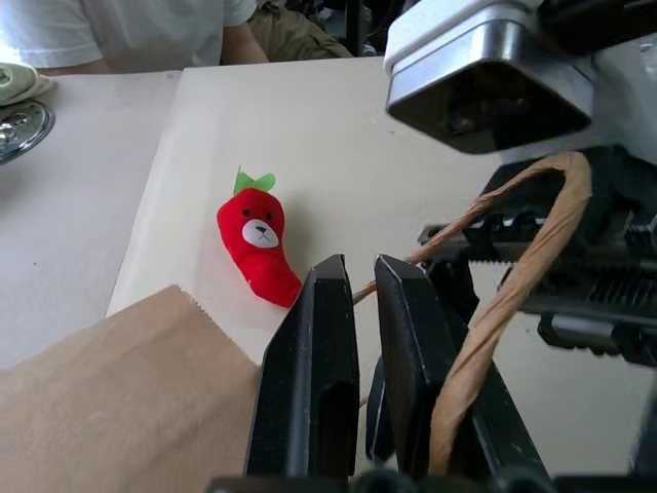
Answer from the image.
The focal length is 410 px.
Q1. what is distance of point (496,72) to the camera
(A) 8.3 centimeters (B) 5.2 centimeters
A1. A

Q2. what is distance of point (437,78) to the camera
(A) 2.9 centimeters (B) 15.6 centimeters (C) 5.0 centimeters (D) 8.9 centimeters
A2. D

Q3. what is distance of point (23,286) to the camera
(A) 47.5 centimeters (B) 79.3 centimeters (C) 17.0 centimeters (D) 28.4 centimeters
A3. D

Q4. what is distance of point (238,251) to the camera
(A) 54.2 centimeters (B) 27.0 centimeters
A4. B

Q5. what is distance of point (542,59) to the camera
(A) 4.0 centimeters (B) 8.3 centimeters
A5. B

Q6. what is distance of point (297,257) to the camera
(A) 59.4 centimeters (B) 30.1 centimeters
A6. B

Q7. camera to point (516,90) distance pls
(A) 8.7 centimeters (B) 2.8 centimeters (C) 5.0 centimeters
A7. A

